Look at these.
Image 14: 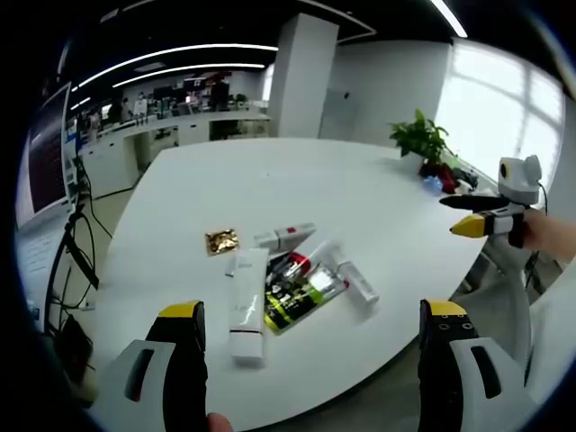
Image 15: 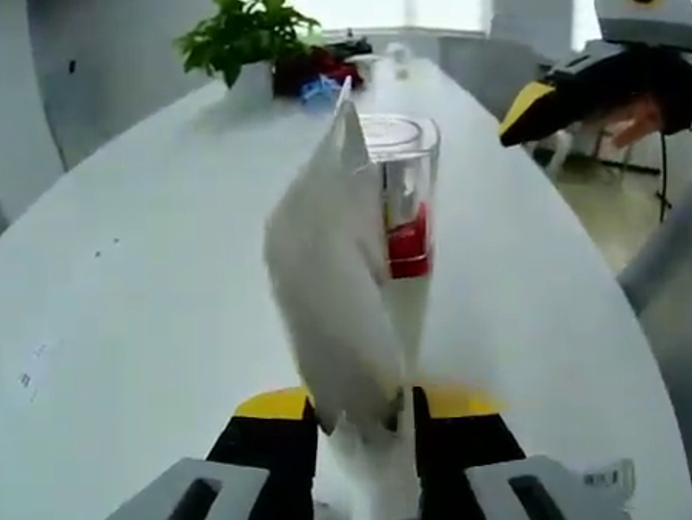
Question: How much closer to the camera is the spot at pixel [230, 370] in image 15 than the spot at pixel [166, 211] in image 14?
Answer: 168 mm

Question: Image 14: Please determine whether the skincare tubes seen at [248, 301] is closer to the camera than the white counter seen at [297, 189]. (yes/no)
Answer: yes

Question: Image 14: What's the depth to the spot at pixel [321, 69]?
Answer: 2149 mm

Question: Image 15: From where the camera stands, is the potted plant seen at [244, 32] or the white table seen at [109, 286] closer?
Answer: the white table

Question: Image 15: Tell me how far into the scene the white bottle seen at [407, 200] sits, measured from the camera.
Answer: 107 mm

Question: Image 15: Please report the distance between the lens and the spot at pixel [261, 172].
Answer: 460 mm

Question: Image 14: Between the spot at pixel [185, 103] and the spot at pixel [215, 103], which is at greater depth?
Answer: the spot at pixel [215, 103]

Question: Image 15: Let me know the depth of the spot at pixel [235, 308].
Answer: 264 mm

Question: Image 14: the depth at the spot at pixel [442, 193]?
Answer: 811 mm

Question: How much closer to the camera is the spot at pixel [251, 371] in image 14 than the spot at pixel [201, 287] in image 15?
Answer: 114 mm

